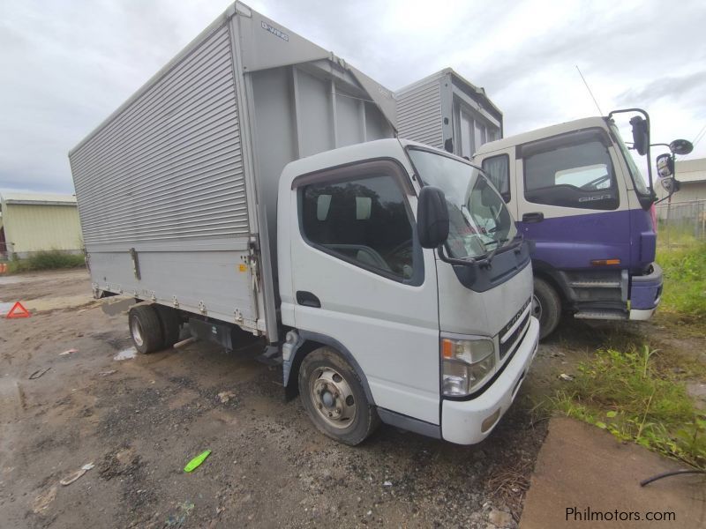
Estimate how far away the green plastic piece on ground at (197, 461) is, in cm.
256.0
